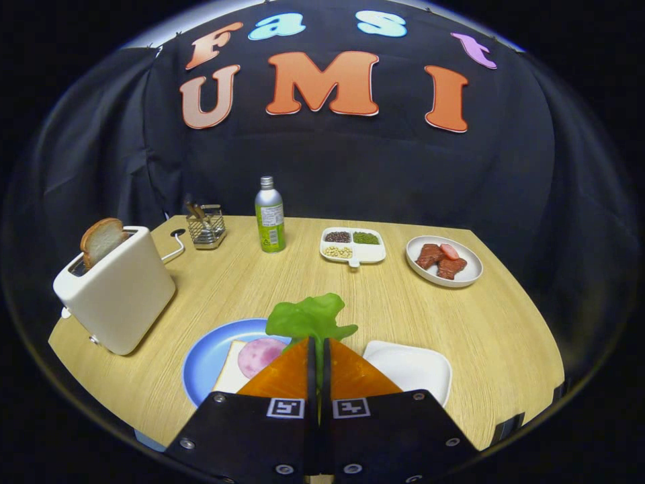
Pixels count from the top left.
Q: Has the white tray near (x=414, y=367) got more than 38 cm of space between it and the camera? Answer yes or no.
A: no
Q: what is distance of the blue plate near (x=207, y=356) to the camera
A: 23.3 cm
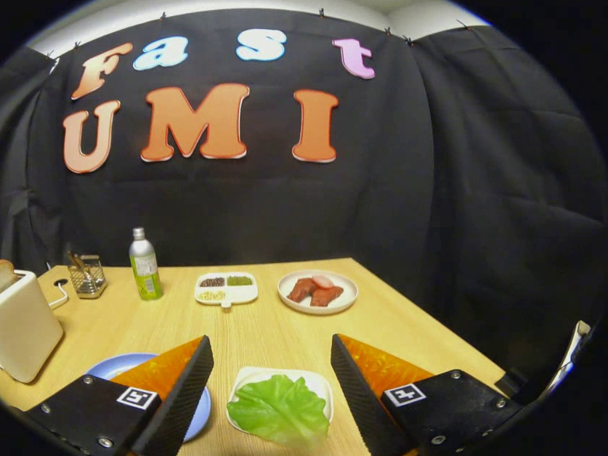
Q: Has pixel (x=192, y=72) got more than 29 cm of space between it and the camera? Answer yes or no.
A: yes
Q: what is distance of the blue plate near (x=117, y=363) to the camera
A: 20.8 cm
